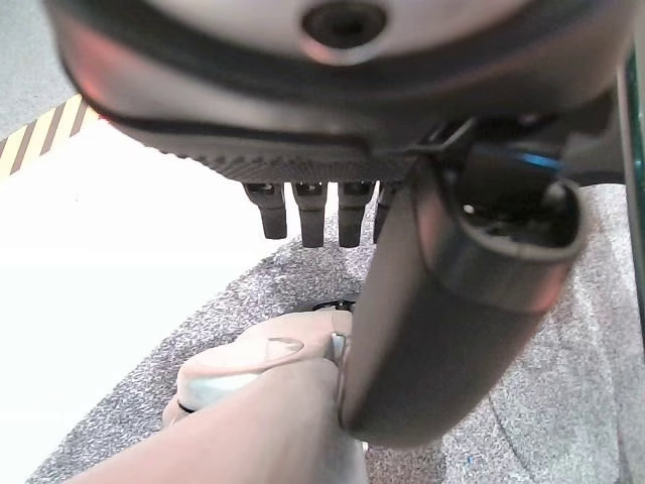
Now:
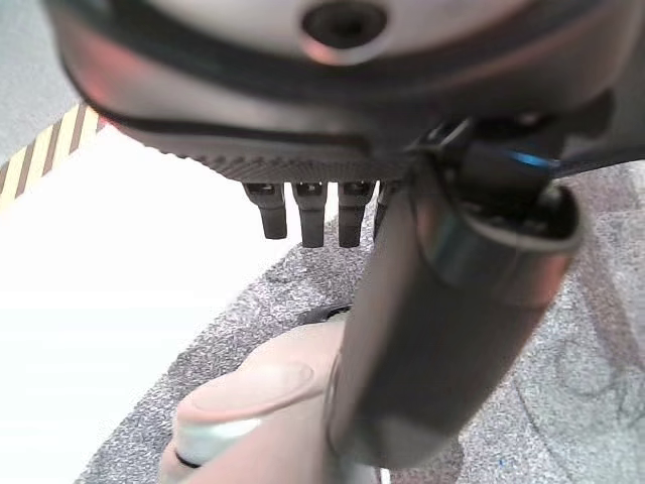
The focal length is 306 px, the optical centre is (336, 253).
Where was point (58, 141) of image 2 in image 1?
[59, 124]
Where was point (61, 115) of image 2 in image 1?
[65, 99]
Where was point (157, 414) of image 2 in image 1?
[136, 397]
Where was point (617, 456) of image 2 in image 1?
[577, 460]
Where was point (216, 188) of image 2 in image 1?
[213, 181]
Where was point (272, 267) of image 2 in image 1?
[263, 261]
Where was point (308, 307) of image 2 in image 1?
[295, 301]
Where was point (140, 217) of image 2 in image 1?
[136, 203]
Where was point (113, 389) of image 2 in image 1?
[93, 370]
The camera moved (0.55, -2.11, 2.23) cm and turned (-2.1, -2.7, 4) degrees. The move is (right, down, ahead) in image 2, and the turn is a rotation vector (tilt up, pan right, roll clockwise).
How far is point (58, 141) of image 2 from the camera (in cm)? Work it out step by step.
In image 1: (59, 124)
Lens distortion: small
Corrected for the turn = (59, 124) rotated by (2.1, 2.7, -4) degrees = (72, 135)
Parallax in x = 72 - 58 = 14 px
Pixels from centre = 72 - 336 = -264 px
Depth = (focal length × move right - pixels from centre × move ahead) / parallax = (306 × 0.55 - (-264) × 2.23) / 14 = (168.3 - (-588.72)) / 14 = 757.02 / 14 = 54.1 cm
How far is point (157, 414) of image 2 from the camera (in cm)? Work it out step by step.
In image 1: (136, 397)
Lens distortion: small
Corrected for the turn = (136, 397) rotated by (2.1, 2.7, -4) degrees = (169, 392)
Parallax in y = 392 - 414 = -22 px
Pixels from centre = 392 - 253 = 139 px
Depth = (focal length × move down - pixels from centre × move ahead) / parallax = (306 × (-2.11) - 139 × 2.23) / (-22) = (-645.66 - 309.97) / (-22) = -955.63 / (-22) = 43.4 cm
